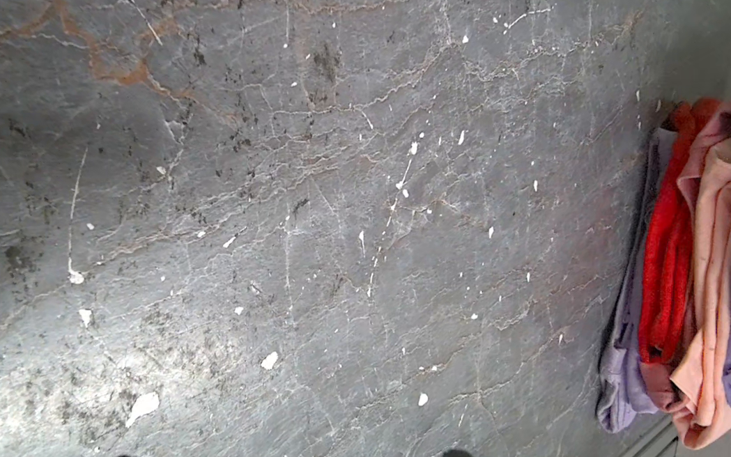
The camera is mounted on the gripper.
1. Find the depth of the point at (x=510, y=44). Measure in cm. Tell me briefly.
Along the camera's viewing axis, the point at (x=510, y=44) is 26.9 cm out.
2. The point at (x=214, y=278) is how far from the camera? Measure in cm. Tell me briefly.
The point at (x=214, y=278) has a depth from the camera of 16.4 cm.
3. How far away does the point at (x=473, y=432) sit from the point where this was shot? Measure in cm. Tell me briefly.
The point at (x=473, y=432) sits 30.9 cm from the camera.
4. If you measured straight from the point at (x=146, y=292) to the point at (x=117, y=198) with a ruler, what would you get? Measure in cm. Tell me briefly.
The distance from the point at (x=146, y=292) to the point at (x=117, y=198) is 3.1 cm.
